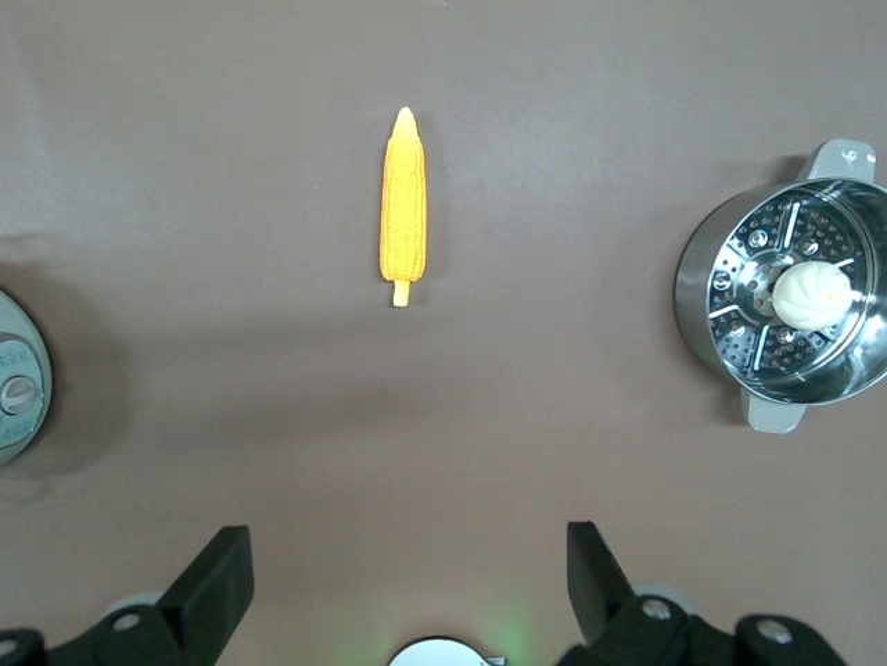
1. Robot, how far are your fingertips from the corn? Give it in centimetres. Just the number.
43.9
